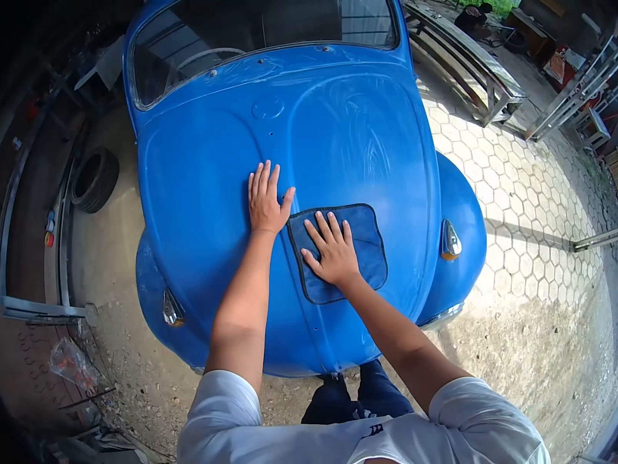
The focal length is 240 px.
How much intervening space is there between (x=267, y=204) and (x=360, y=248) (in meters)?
0.255

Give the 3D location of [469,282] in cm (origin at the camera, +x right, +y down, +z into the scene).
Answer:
(63.9, 20.1, 77.6)

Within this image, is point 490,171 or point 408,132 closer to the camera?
point 408,132

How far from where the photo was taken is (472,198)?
788 millimetres

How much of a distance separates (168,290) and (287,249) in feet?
1.568

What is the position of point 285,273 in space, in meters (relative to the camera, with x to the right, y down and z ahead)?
(-0.061, 0.107, 0.605)

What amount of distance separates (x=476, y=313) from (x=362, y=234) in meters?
1.373

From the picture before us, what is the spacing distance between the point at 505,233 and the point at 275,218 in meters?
1.844

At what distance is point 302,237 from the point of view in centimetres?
58.1

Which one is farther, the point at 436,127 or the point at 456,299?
the point at 436,127

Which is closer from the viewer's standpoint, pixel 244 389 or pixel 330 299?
pixel 244 389

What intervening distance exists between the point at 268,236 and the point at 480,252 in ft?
2.701

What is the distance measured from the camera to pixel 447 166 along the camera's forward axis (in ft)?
2.792

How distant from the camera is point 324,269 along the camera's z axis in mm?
566

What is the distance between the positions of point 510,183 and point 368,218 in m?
1.916

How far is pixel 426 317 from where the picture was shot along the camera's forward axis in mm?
815

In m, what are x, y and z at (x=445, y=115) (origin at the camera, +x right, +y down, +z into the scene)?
(1.195, -1.074, 1.693)

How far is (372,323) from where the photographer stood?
0.438 meters

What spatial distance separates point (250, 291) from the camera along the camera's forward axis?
1.315 feet

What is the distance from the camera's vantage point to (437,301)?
79.8 cm

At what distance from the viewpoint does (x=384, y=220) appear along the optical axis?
0.610 metres

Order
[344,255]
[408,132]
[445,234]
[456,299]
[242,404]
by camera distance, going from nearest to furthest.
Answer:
1. [242,404]
2. [344,255]
3. [408,132]
4. [445,234]
5. [456,299]

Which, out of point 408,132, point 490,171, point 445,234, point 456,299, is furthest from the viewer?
point 490,171
